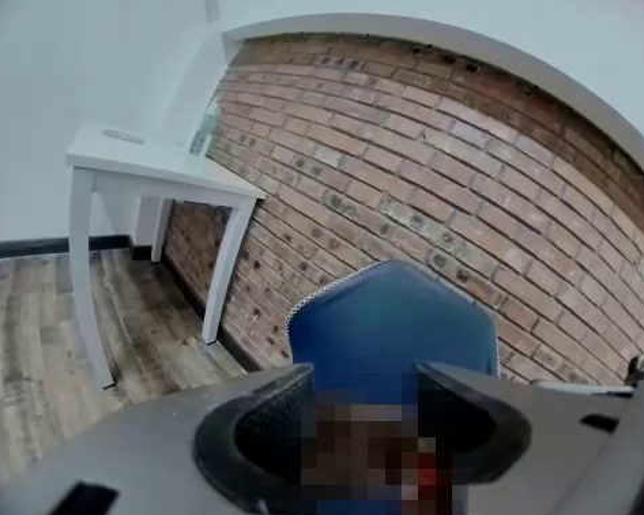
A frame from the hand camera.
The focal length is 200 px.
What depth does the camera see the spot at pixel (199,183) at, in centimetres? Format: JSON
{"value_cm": 52}
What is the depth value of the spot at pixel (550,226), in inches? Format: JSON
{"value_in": 13}
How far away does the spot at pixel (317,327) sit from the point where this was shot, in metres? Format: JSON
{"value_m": 0.39}
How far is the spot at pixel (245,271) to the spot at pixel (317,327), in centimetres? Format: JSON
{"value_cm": 53}
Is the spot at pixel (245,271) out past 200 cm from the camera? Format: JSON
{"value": false}
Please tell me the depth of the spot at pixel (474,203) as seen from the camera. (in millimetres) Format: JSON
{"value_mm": 421}
